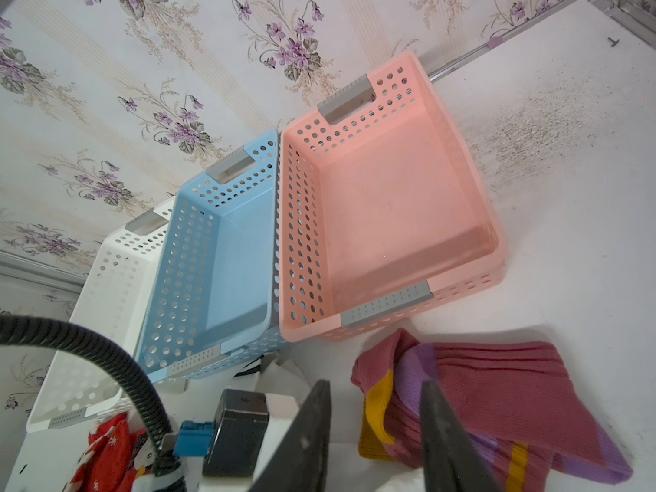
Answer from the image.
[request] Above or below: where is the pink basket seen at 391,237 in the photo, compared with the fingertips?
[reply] Above.
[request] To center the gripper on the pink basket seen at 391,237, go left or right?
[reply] Right.
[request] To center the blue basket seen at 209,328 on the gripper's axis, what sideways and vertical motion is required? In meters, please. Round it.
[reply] Left 0.24m, down 0.23m.
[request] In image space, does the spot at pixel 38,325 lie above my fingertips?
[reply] Yes.
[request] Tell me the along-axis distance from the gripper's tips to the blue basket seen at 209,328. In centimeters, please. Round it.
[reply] Roughly 26cm.
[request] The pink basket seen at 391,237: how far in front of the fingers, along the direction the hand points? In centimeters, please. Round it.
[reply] Roughly 25cm.
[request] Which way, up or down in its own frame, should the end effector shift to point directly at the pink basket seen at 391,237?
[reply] Down.
